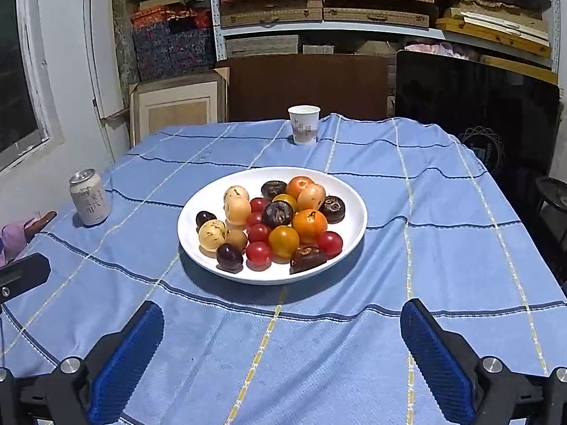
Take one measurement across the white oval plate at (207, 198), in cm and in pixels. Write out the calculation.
Physical span ≈ 25.2 cm
Opposite edges: (177, 233), (367, 218)
Span in the image = sqrt((367 - 177)^2 + (233 - 218)^2) = 191 px
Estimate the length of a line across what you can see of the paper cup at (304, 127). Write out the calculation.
Physical span ≈ 9.2 cm
Opposite edges: (304, 105), (304, 144)
Span in the image = 144 - 105 = 39 px
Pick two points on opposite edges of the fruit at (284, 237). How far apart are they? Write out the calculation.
Physical span ≈ 3.8 cm
Opposite edges: (273, 253), (292, 228)
Span in the image = sqrt((292 - 273)^2 + (253 - 228)^2) = 31 px
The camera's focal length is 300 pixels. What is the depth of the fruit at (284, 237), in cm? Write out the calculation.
Depth = focal length * physical span / span in the image = 300 * 3.8 / 31 = 36.8 cm
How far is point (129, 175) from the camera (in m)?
0.605
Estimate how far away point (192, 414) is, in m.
0.213
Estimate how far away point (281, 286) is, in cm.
34.1
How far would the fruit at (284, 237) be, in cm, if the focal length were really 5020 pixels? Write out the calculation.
Depth = focal length * physical span / span in the image = 5020 * 3.8 / 31 = 615.4 cm
